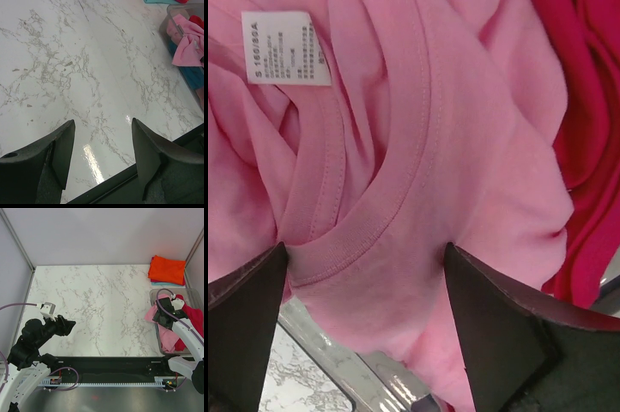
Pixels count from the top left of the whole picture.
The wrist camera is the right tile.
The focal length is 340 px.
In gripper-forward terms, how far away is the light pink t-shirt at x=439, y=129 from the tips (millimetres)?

29 millimetres.

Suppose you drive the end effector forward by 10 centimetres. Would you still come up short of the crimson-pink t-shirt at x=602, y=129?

No.

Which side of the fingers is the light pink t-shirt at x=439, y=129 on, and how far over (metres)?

0.030 metres to the right.

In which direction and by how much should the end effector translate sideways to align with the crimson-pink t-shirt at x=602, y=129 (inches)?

4.5 inches to the right.

